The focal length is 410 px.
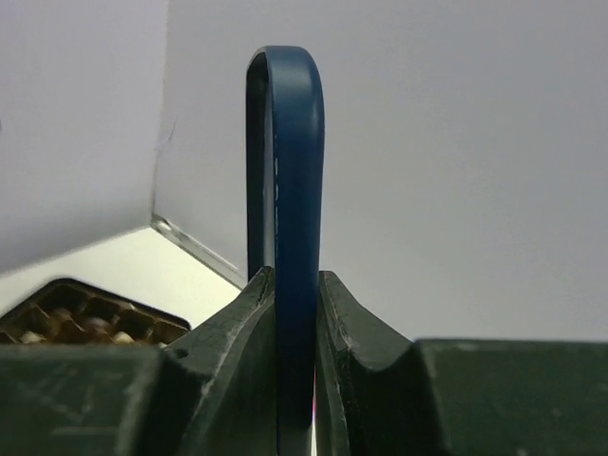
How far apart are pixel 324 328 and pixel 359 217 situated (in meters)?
0.446

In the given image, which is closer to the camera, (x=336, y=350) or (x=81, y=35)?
(x=336, y=350)

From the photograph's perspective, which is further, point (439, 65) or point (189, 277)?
point (189, 277)

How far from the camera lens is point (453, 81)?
42.0 centimetres

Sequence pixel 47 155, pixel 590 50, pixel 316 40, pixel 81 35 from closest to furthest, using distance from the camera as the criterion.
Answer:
1. pixel 590 50
2. pixel 316 40
3. pixel 81 35
4. pixel 47 155

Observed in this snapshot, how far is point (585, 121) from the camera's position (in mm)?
369

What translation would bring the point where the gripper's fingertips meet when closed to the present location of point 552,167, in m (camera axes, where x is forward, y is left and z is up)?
(0.246, -0.243, 0.076)

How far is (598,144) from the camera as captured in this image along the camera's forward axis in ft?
1.212

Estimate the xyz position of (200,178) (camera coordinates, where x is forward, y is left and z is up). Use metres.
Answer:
(0.684, 0.171, 0.083)

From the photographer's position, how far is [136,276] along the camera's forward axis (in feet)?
2.020

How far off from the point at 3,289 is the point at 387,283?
0.501 meters

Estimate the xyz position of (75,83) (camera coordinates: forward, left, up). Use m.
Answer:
(0.563, 0.314, 0.200)

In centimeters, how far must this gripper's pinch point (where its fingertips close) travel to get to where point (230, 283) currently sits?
52.4

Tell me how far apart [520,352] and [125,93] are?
0.701m

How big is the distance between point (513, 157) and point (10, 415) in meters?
0.454

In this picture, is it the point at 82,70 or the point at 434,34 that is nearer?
the point at 434,34

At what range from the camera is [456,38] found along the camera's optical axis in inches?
15.98

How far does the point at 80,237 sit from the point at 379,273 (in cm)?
49.2

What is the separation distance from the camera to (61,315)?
460 millimetres

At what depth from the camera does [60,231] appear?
0.649 m

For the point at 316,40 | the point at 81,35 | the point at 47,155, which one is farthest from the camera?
the point at 47,155

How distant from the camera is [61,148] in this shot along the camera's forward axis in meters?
0.589

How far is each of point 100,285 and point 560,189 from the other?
58.0 centimetres

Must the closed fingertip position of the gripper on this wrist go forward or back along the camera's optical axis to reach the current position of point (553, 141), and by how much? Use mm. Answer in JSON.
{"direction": "forward", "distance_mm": 238}

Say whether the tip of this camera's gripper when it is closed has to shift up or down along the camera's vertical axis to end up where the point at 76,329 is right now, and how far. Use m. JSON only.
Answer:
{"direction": "down", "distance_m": 0.094}

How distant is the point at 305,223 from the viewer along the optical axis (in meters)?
0.103

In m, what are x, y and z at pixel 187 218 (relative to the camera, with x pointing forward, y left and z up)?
(0.736, 0.207, 0.018)
